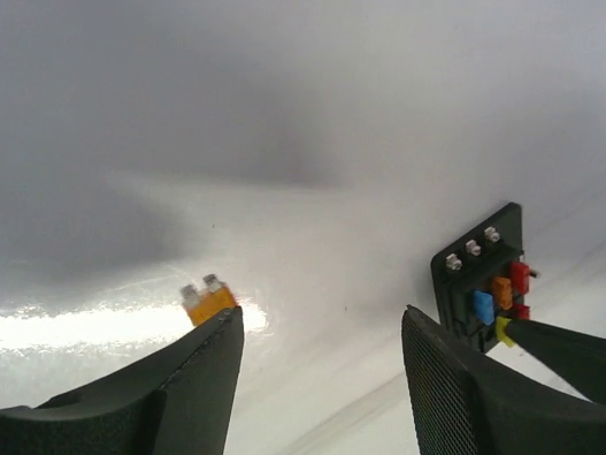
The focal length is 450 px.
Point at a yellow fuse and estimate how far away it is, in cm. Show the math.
Location: (202, 304)
Endpoints: (185, 309), (227, 288)
Size in pixels = √((227 - 185)² + (309 - 288)²) = 47 px
Physical size ≈ 1.8 cm
Depth = focal length × physical size / size in pixels = 450 × 1.8 / 47 = 17.2 cm
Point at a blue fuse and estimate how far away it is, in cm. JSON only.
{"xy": [484, 306], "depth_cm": 23.6}
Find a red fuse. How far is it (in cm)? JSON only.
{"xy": [520, 270], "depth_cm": 24.4}
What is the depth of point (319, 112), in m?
0.175
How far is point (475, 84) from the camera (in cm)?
21.5
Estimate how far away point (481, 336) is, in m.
0.257
